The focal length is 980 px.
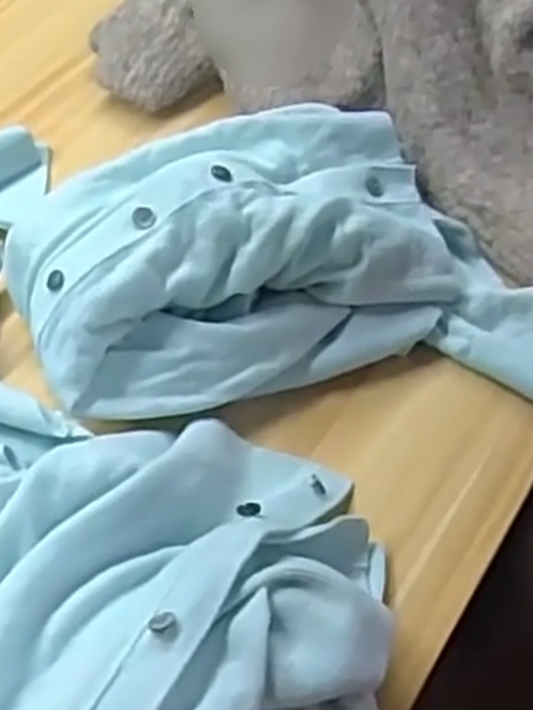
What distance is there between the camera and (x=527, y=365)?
542 millimetres

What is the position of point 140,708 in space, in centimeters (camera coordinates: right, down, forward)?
(-4.8, 13.5, 37.5)

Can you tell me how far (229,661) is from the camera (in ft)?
1.29

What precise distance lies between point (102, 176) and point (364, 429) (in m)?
0.21

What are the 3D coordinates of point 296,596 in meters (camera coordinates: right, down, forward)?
(0.013, 0.101, 0.410)

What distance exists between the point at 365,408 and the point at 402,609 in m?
0.12

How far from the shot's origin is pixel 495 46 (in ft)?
2.06

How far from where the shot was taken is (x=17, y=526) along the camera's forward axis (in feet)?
1.40

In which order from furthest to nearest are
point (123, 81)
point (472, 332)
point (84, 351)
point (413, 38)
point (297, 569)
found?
point (123, 81) → point (413, 38) → point (472, 332) → point (84, 351) → point (297, 569)

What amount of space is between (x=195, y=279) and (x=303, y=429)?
0.338ft

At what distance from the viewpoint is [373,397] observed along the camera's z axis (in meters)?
0.56

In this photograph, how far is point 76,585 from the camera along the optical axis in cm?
42.2

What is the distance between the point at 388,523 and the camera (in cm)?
50.3

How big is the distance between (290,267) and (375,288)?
49 mm

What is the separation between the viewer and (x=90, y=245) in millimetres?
518

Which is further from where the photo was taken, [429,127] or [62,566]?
[429,127]

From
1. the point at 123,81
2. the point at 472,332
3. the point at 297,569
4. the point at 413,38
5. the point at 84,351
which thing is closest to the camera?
the point at 297,569

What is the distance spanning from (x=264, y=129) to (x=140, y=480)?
0.809 ft

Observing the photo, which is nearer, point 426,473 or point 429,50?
point 426,473

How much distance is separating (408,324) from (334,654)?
221mm

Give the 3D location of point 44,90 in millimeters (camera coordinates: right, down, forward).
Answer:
(-168, -201, 739)

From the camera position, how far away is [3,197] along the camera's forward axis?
0.66m
